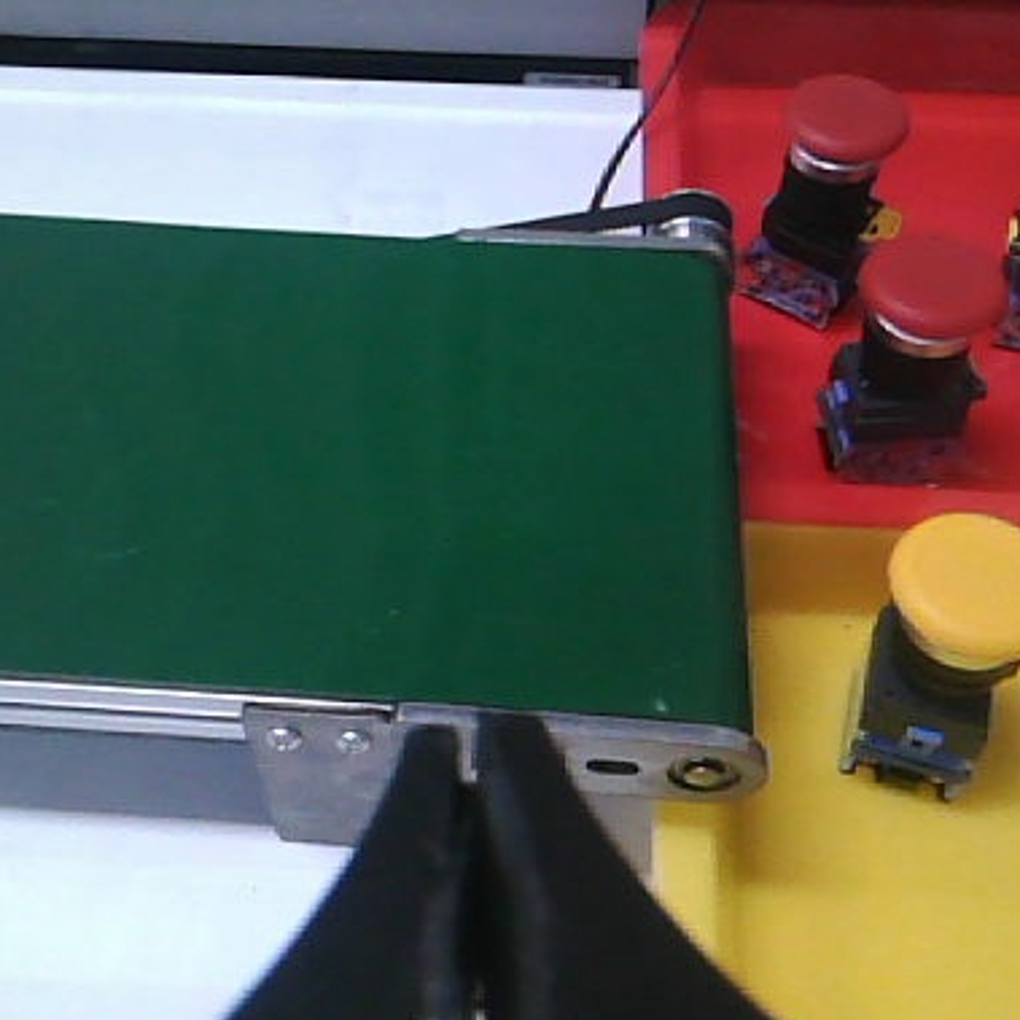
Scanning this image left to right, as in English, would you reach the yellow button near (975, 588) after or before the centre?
after
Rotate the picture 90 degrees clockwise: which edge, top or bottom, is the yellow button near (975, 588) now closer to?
bottom
